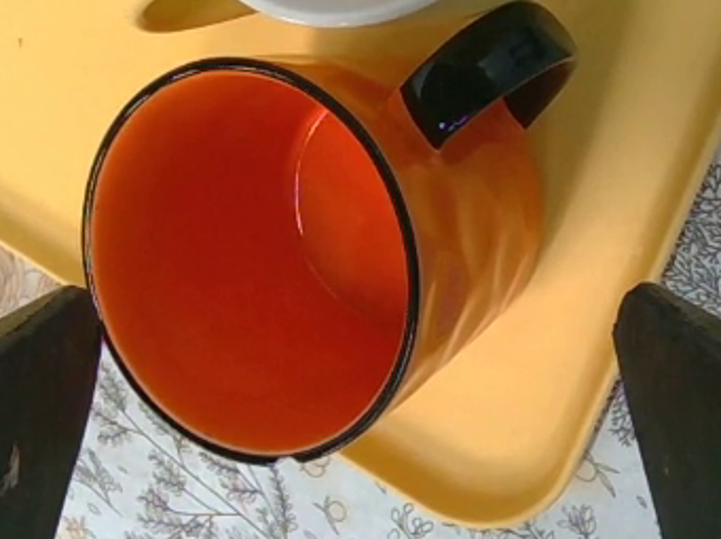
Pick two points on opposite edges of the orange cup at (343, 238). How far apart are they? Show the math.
True span ≈ 7.2 cm
Edges: (311, 60), (377, 419)
Span in the image = √((377 − 311)² + (419 − 60)²) = 365 px
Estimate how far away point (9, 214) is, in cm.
35.3
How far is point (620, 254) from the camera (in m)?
0.24
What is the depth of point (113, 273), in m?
0.22
